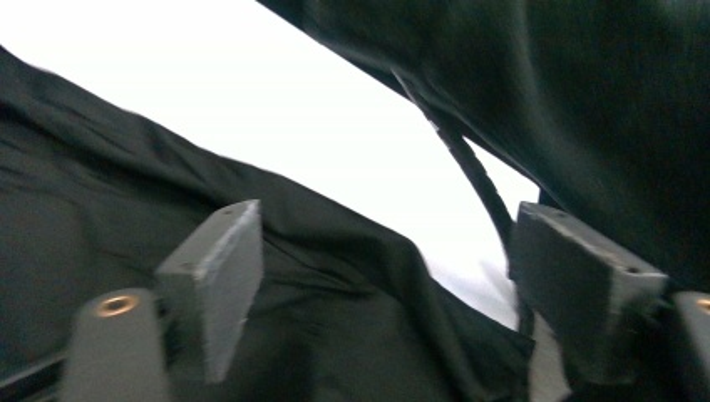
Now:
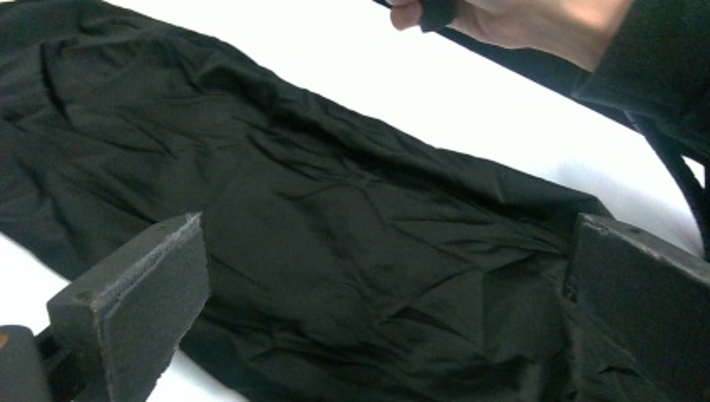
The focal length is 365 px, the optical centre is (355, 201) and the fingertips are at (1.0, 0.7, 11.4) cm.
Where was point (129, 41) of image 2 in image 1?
out of view
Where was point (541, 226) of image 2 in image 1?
[338, 257]
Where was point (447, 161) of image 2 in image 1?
[216, 175]
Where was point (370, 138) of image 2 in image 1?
[106, 136]
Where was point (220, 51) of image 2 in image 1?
out of view
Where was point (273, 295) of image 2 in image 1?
out of view
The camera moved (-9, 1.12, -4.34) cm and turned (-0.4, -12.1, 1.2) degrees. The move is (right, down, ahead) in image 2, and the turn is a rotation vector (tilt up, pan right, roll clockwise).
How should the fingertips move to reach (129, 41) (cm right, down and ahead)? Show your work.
In image 1: out of view, so can't triangulate
Estimated depth ≈ 23.4 cm
Right of the camera ≈ -14.6 cm
Down from the camera ≈ -10.4 cm
Offset = (right, down, depth) − fingertips = (-14.6, -10.4, 23.4) − (1.0, 0.7, 11.4) = (-15.6, -11.1, 12.0) cm
Would the fingertips close on that exact spot? no
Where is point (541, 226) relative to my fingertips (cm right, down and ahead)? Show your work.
In image 1: (338, 257)
Lens distortion: small
With the camera's turn undone = (338, 257) rotated by (0.4, 12.1, -1.2) degrees = (417, 255)
Parallax in x = 417 − 541 = -124 px
Pixels from centre = 417 − 355 = 62 px
Depth = (focal length × move right − pixels from centre × move ahead) / parallax = (365 × (-9) − 62 × (-4.34)) / (-124) = (-3285 − (-269.08)) / (-124) = -3015.92 / (-124) = 24.3 cm
Right of the camera = (x − centre x) × depth / focal length = (541 − 355) × 24.3 / 365 = 12.4 cm
Down from the camera = (y − centre y) × depth / focal length = (226 − 201) × 24.3 / 365 = 1.7 cm
Offset = (right, down, depth) − fingertips = (12.4, 1.7, 24.3) − (1.0, 0.7, 11.4) = (11.4, 1.0, 12.9) cm
Would the fingertips close on that exact spot? no
